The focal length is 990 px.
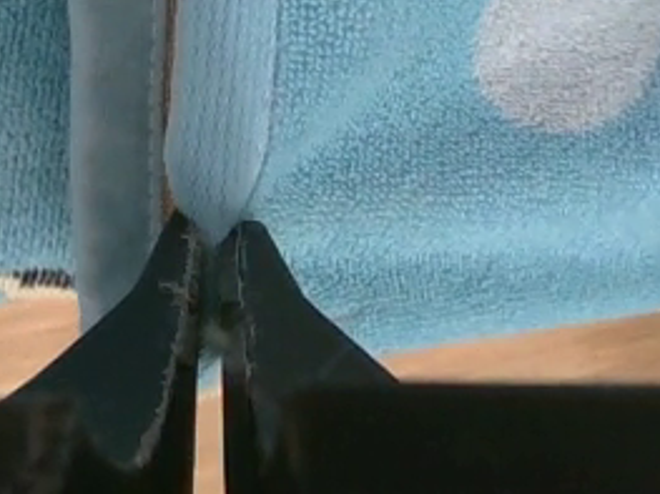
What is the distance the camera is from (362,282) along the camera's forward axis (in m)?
0.184

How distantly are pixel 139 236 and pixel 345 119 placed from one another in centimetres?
4.1

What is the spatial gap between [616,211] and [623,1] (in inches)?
1.64

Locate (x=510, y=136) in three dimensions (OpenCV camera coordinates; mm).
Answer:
(33, -20, 183)

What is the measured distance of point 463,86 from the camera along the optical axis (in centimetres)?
17.6

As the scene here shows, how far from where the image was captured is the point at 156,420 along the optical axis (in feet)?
0.243

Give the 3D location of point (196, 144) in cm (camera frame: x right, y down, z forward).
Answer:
(-2.0, -1.6, 15.0)

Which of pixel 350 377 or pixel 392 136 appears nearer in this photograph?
pixel 350 377

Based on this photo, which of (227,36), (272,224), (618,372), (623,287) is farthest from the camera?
(618,372)

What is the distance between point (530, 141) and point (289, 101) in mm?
51

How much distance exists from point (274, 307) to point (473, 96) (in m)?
0.086

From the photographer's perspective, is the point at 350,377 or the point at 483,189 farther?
the point at 483,189

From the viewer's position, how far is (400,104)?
0.171m

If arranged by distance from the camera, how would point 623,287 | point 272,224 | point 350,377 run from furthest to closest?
point 623,287
point 272,224
point 350,377

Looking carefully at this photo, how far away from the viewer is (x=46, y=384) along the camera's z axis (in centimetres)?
8.6

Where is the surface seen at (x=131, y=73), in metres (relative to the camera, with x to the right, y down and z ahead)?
(-0.032, -0.028, 0.156)

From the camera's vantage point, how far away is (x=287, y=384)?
8.4 cm

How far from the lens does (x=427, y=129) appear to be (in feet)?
0.575

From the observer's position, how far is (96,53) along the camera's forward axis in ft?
0.503

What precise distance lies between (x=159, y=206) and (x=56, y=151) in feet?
0.066

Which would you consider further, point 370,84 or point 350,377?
point 370,84

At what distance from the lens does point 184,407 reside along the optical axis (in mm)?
78
